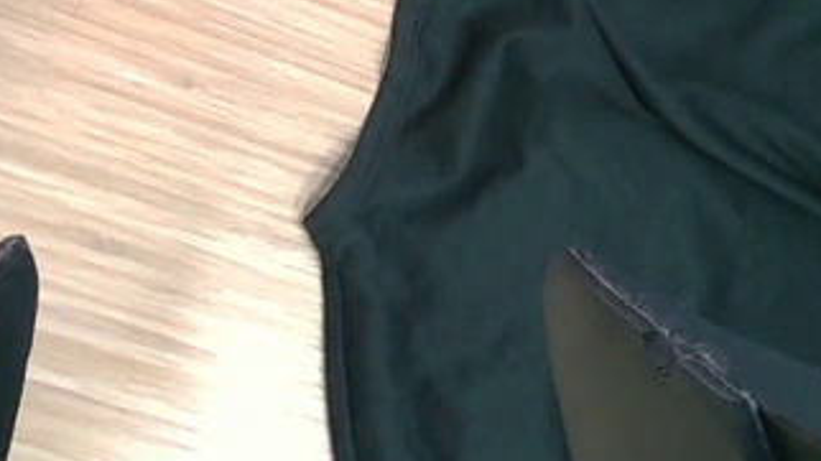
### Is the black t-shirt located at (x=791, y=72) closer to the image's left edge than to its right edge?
No

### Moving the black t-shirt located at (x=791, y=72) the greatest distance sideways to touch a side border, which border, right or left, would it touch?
Left

